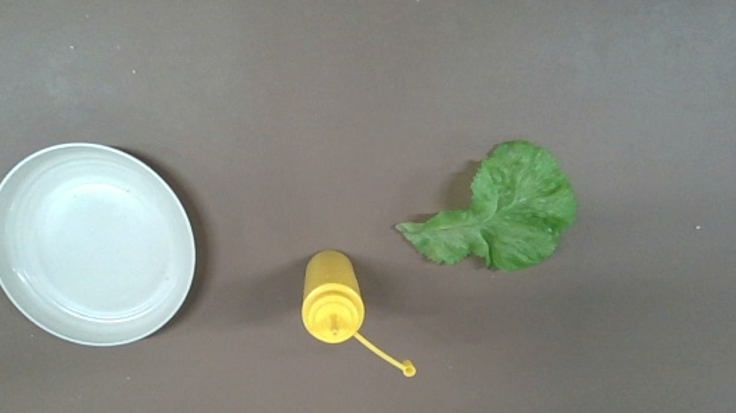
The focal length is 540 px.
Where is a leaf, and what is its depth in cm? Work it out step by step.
Pixel: (523, 208)
Edges: (444, 263), (561, 171)
Apparent size = √((561 − 444)² + (263 − 171)²) = 149 px
True size ≈ 14.1 cm
Distance from the camera = focal length × true size / apparent size = 540 × 14.1 / 149 = 51.1 cm
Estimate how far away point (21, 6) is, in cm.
48.1
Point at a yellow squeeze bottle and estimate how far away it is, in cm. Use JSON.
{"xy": [334, 311], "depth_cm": 39.8}
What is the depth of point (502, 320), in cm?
56.0
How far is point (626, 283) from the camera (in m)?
0.550
